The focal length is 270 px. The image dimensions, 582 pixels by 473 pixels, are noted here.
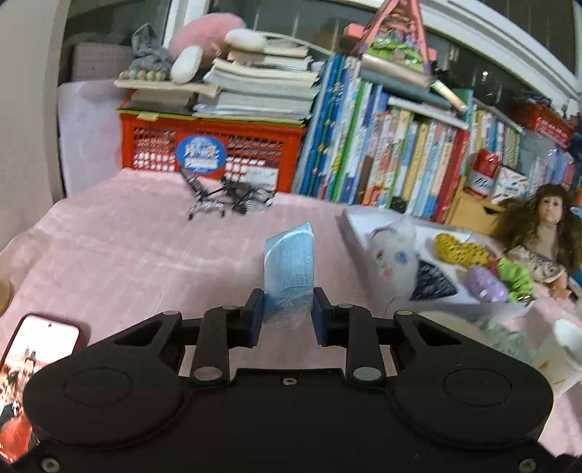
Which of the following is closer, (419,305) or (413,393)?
(413,393)

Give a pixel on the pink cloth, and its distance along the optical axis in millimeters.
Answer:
(127,254), 285 millimeters

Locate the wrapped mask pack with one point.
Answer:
(288,267)

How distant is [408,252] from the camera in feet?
0.893

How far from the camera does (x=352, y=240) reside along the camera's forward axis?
38.1cm

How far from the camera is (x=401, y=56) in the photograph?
0.487m

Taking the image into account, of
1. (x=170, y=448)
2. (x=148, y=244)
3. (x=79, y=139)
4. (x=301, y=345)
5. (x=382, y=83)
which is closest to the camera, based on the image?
(x=170, y=448)

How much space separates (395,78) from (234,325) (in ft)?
1.863

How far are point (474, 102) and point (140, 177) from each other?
2.554 ft

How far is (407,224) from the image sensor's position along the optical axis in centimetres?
37.5

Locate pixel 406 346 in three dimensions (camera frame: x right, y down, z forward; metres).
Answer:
(0.037, 0.037, 0.075)

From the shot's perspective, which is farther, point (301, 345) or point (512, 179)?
point (512, 179)

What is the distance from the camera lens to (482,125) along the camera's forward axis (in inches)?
20.27

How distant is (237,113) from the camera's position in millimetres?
441

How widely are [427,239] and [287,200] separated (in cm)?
27.3

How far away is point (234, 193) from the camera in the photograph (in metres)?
0.454

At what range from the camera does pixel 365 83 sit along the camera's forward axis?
0.467m

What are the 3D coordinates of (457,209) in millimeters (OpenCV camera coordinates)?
(396, -49, 553)

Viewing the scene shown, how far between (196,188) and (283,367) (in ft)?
1.044
